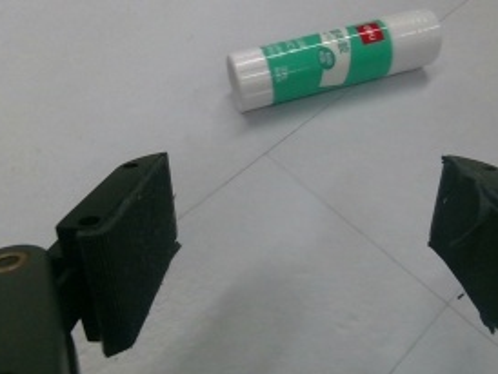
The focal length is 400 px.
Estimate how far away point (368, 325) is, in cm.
13.3
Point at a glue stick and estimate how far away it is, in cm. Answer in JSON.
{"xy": [282, 71], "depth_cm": 16.6}
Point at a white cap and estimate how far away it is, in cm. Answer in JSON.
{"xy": [413, 26], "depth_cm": 17.4}
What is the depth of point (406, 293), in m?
0.14
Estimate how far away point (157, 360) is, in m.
0.13
